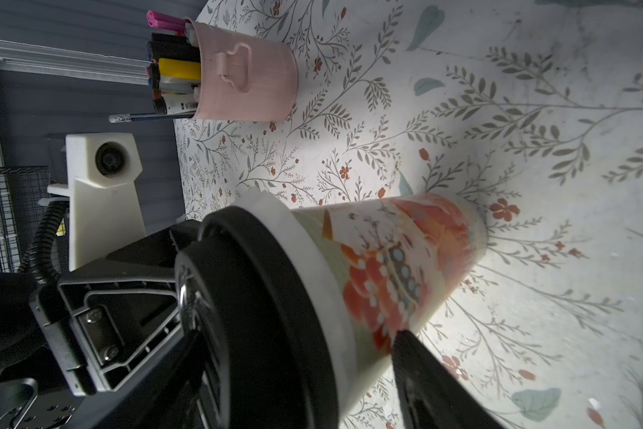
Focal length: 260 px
Lining the jaws up with the pink pen holder at pixel [248, 66] requires a translation of 60 mm left and 80 mm up.
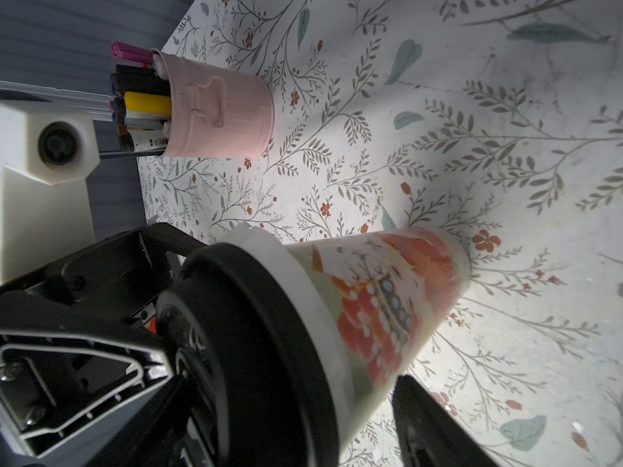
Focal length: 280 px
Lining the jaws up with the pink pen holder at pixel [221, 101] requires a translation of 77 mm left and 74 mm up.
